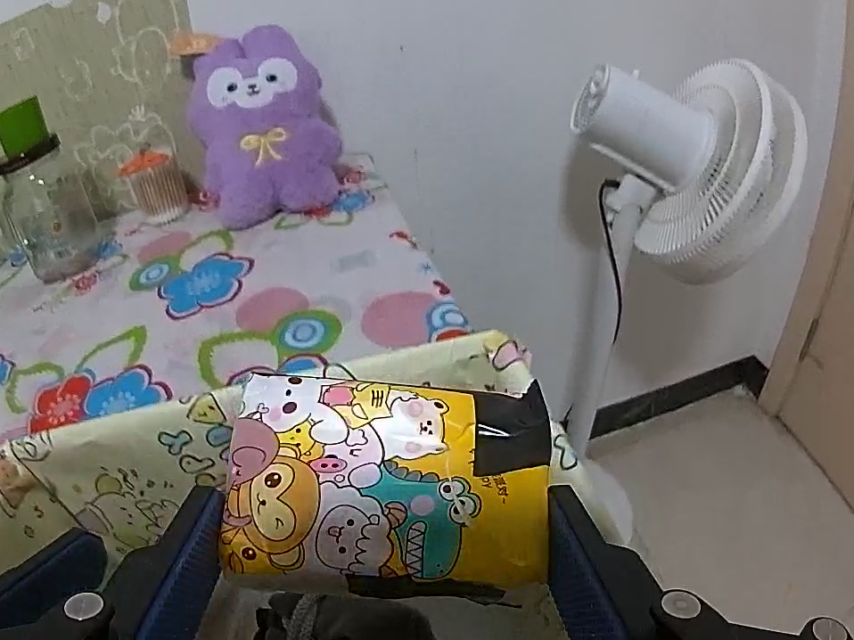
Input: Sweeping upward from the bottom border of the picture, would the cartoon-printed packet at pixel x=373, y=489 be reached before the white floor fan?
A. no
B. yes
Output: B
Input: If a lamp at the camera lit two equally pale objects, which would get more light, the white floor fan or the cartoon-printed packet at pixel x=373, y=489?
A. the white floor fan
B. the cartoon-printed packet
Output: B
Input: The gripper is over the purple plush toy and must go to the white floor fan. Which way across the image should it move, right or left?
A. left
B. right
Output: B
Input: If a pointer moved straight across the picture from left to right, would it pass the cartoon-printed packet at pixel x=373, y=489 before the white floor fan?
A. no
B. yes
Output: B
Input: Flicking between left and right images of a stereo camera here, which would appear to jump more: the white floor fan or the cartoon-printed packet at pixel x=373, y=489?
A. the cartoon-printed packet
B. the white floor fan
Output: A
Input: Bucketing x into two bins where bin 0 is the left half, which does the purple plush toy fall in, column 0 or column 1?
A. column 0
B. column 1
Output: A
